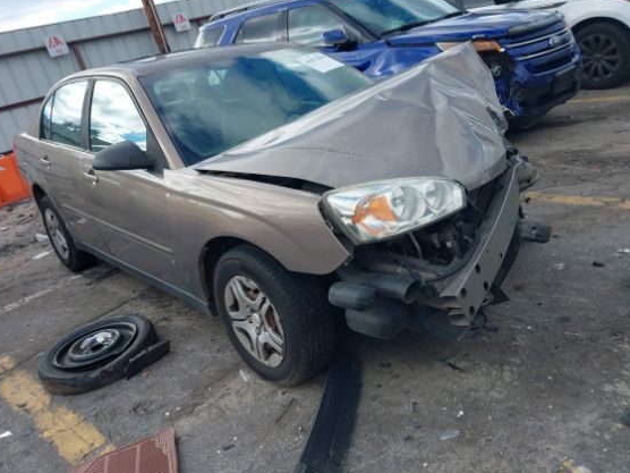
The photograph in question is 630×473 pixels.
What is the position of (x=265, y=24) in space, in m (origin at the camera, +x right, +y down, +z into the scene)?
(-0.61, -2.60, 6.75)

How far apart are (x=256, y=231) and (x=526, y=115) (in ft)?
14.2

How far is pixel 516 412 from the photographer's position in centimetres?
236

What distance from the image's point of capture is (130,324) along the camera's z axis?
12.0 ft

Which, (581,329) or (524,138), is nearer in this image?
(581,329)

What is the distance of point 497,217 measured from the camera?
2549 millimetres

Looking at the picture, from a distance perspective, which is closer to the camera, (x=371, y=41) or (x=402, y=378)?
(x=402, y=378)

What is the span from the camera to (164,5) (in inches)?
626

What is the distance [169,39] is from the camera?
1625 centimetres

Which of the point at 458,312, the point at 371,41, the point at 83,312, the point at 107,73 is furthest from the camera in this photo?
the point at 371,41

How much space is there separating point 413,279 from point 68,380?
2.16m

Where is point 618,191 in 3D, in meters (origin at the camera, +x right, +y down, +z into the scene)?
(2.33, -0.35, 4.28)

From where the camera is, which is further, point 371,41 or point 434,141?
point 371,41

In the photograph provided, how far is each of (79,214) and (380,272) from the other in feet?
9.15

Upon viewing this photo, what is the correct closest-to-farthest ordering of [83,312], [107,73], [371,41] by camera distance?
[107,73] → [83,312] → [371,41]

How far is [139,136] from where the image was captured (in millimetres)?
3185

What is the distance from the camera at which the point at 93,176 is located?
3679 mm

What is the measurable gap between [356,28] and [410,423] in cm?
476

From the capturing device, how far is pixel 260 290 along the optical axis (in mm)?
2651

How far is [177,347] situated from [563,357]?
2222mm

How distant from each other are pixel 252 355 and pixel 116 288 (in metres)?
2.20

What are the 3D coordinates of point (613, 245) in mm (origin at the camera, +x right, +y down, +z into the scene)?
(1881, 56, 3516)

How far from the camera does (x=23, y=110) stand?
13456 mm
